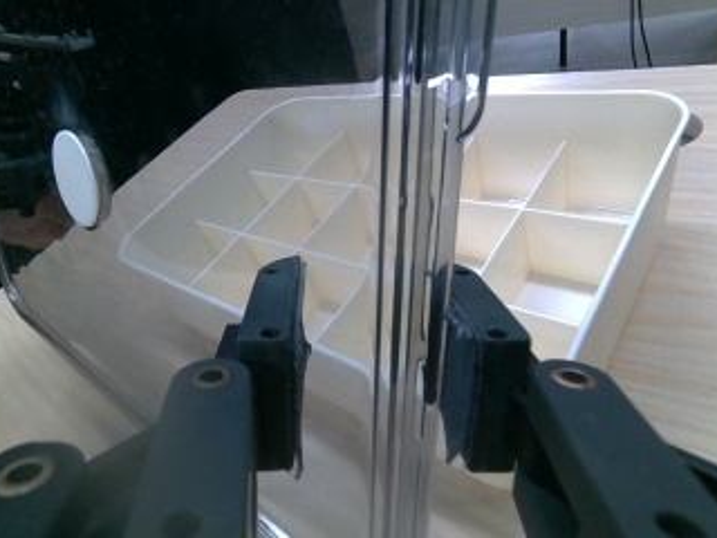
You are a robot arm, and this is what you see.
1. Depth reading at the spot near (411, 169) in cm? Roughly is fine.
7cm
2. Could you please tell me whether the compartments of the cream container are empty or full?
The compartments that can be seen appear to be empty.
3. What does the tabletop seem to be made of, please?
It seems to be made of light-coloured wood or a wood-look laminate.
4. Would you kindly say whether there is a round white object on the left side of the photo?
Yes, there is.
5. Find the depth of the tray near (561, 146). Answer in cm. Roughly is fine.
29cm
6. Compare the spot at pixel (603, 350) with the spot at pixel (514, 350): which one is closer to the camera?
the spot at pixel (514, 350)
